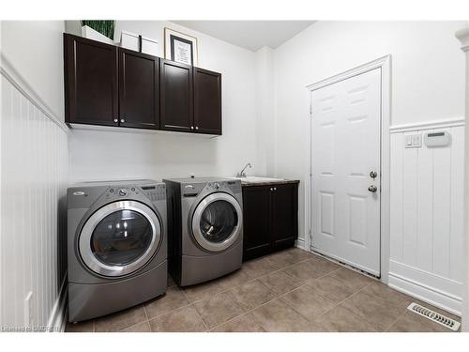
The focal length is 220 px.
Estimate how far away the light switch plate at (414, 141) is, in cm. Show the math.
Opposite edges: (404, 140), (422, 140)
True span ≈ 14.1 cm
Span in pixels = 422 - 404 = 18 px
Distance from the camera = focal length × true span / span in pixels = 220 × 14.1 / 18 = 172.3 cm
